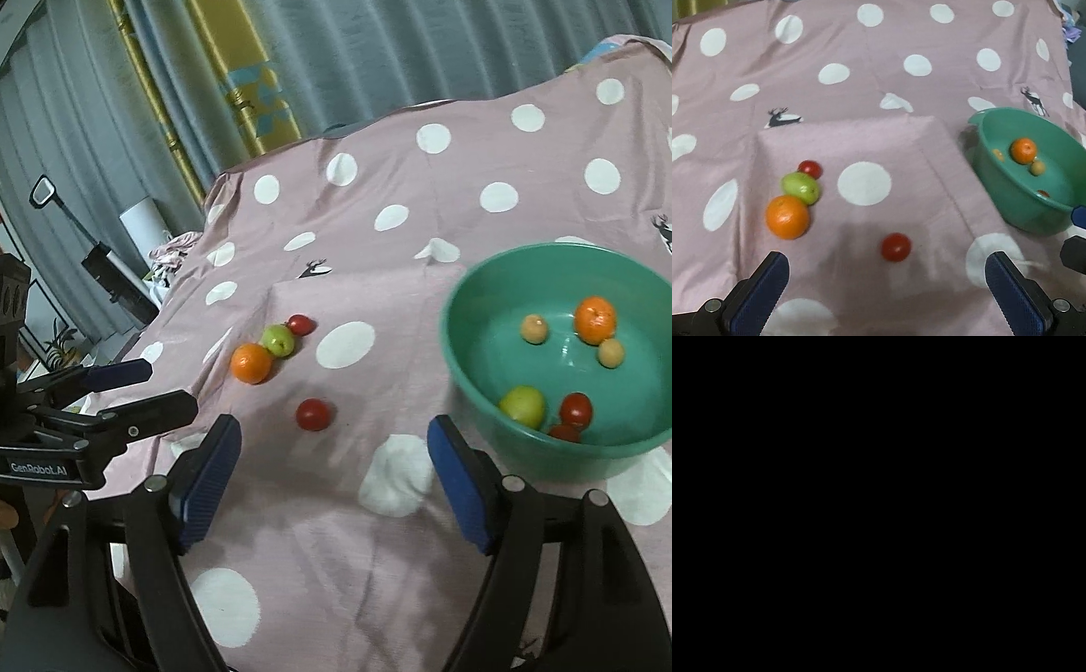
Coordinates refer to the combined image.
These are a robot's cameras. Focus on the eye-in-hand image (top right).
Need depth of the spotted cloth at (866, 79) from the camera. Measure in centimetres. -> 50.6 centimetres
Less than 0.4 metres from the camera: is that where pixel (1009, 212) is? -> Yep
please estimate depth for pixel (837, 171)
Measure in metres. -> 0.323 metres
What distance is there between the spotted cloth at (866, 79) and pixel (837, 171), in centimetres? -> 27.0 centimetres
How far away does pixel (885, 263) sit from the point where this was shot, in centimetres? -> 23.5 centimetres
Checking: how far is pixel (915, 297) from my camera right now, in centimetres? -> 20.8 centimetres
